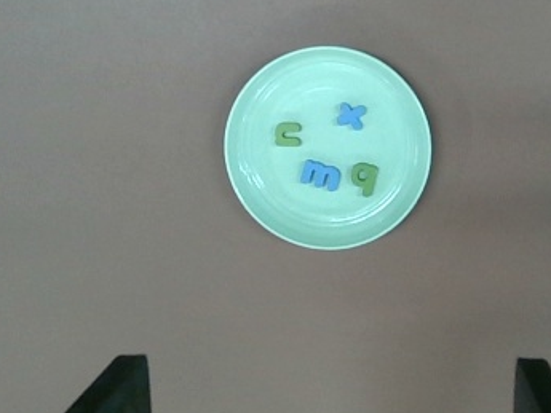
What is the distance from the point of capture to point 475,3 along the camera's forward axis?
1.832ft

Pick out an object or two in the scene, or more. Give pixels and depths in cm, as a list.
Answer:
- green plate [401,145]: 60.1 cm

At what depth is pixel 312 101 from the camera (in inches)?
23.84

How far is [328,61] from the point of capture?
0.584 metres

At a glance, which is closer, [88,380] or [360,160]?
[360,160]

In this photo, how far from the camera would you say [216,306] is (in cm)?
68.5

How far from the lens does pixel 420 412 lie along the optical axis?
26.72 inches

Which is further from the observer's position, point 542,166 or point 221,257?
point 221,257

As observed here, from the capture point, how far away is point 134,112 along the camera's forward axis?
0.643 meters

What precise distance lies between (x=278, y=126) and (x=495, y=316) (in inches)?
11.87

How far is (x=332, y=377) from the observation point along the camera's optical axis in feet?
2.247

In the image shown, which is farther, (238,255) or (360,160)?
(238,255)

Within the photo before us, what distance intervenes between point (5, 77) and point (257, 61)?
0.255 meters

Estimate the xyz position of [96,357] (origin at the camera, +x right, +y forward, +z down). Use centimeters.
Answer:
(-19.1, 72.4, 16.3)

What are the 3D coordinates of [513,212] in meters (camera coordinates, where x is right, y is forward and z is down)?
(0.242, 0.604, 0.007)

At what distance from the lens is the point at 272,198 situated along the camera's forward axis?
24.95 inches

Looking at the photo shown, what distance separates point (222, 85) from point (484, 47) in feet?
0.852

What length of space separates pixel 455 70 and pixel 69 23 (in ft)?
1.252
